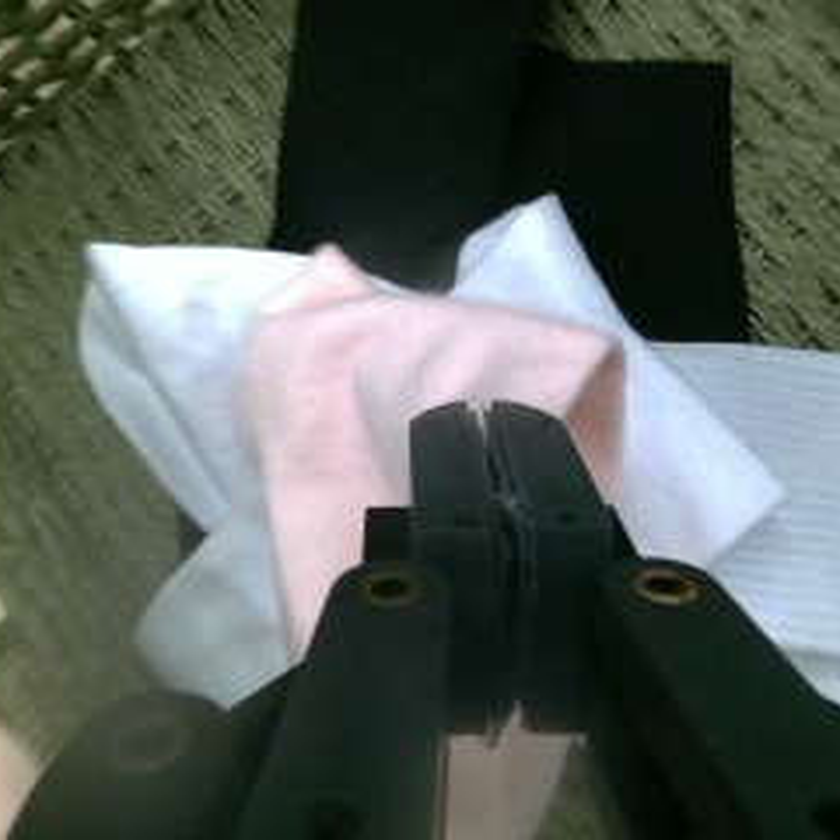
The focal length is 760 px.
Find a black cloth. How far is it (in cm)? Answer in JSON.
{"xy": [453, 120], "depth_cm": 18.4}
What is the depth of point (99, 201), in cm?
22.5
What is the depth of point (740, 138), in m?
0.197
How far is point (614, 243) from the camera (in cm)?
19.1
